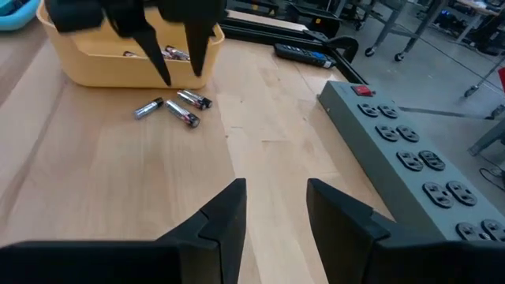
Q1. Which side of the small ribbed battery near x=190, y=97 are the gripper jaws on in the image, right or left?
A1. right

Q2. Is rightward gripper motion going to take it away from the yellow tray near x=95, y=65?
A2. yes

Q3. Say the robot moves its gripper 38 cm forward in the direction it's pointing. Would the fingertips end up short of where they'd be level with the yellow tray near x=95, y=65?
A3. no

